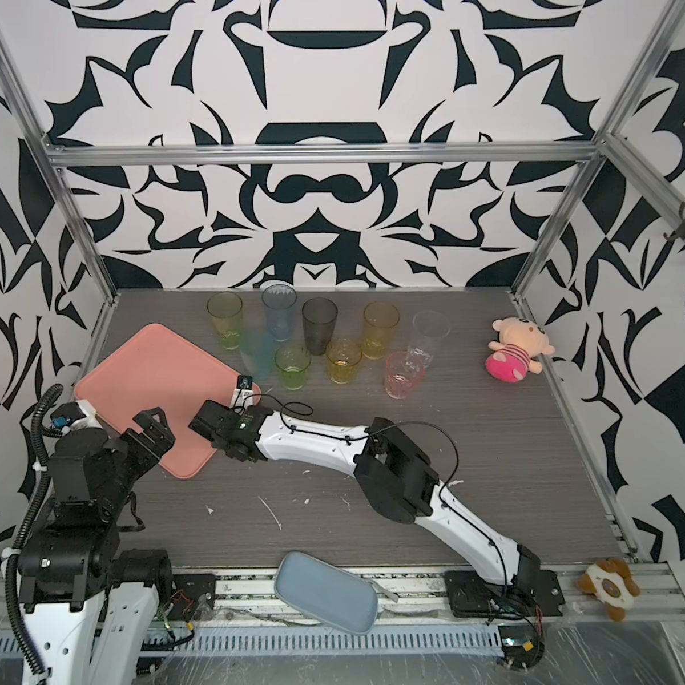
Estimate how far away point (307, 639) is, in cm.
71.6
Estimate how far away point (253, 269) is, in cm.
123.4
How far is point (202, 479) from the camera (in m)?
0.89
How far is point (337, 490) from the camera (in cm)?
88.3
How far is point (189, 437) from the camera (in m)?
0.77
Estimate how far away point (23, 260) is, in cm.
89.9
